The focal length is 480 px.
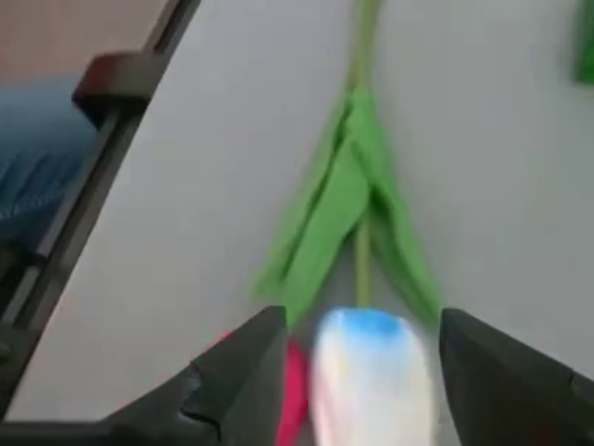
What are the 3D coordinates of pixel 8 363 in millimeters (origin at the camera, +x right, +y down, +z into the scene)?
(-101, 49, 170)

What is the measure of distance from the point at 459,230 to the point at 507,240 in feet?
0.054

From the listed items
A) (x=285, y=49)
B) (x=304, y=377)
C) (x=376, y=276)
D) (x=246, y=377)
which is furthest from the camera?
(x=285, y=49)

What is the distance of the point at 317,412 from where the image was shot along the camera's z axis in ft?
0.446

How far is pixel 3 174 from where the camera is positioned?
47.6 centimetres

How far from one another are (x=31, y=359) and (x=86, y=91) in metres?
0.123

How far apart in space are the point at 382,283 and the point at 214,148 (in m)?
0.091

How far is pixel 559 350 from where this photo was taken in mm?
145

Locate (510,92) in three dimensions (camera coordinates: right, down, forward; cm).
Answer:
(8.5, -5.2, 19.0)

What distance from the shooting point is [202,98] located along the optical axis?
0.216m

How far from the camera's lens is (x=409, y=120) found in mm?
192

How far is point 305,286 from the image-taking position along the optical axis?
0.157 m

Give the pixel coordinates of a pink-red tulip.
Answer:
(291,391)

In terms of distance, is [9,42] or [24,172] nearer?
[24,172]

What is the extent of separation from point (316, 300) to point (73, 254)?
101mm

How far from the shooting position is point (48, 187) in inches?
19.22

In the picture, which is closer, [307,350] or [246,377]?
[246,377]

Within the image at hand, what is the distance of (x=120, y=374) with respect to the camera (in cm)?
16.7

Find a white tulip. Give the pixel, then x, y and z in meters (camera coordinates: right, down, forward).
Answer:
(368,391), at (0.020, 0.046, 0.129)
